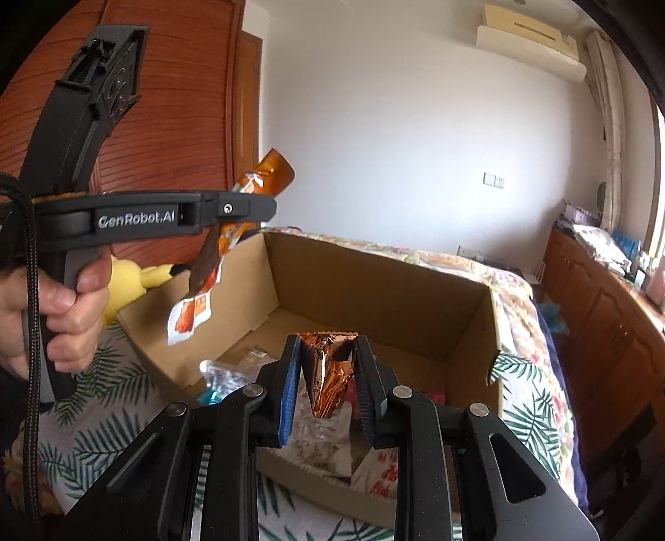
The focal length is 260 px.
What is the distance between the open cardboard box at pixel (374, 287) and the wooden wardrobe at pixel (166, 104), measured point to point? [mm] Leave out the unit.
999
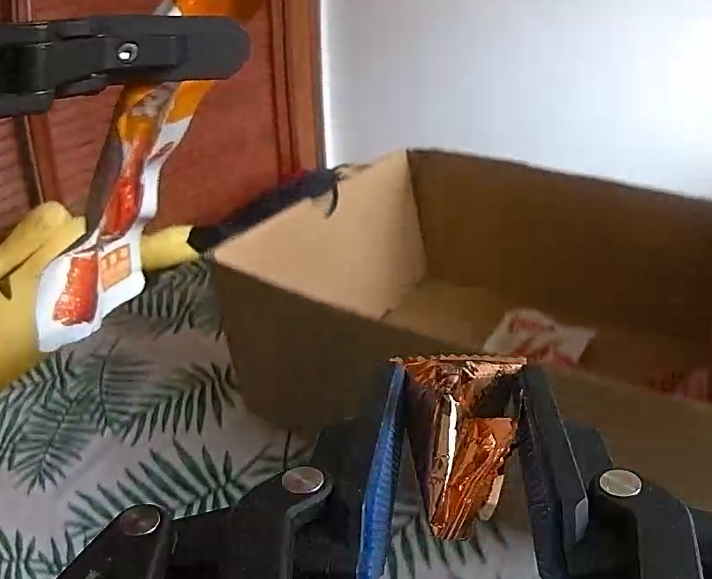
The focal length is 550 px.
What is the distance between the box at pixel (354, 358) and the small crumpled copper foil snack at pixel (464, 447), measured point to point? [mm] Leave out the unit.
178
